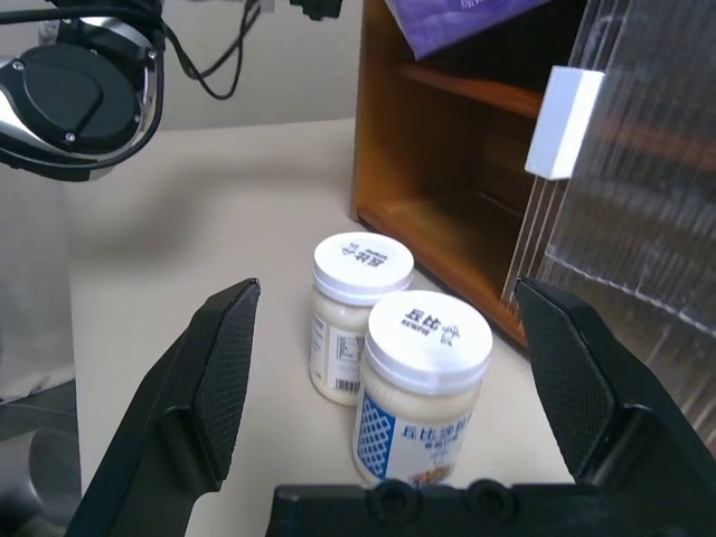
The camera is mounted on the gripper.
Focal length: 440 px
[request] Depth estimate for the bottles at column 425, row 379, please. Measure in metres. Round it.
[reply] approximately 0.18 metres
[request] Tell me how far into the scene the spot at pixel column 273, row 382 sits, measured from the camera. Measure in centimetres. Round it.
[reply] approximately 28 centimetres
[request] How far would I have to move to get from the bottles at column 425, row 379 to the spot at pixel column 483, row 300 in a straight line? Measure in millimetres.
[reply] approximately 162 millimetres
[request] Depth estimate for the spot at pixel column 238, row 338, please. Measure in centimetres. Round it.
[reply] approximately 9 centimetres
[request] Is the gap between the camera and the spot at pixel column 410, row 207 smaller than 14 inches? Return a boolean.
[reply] false
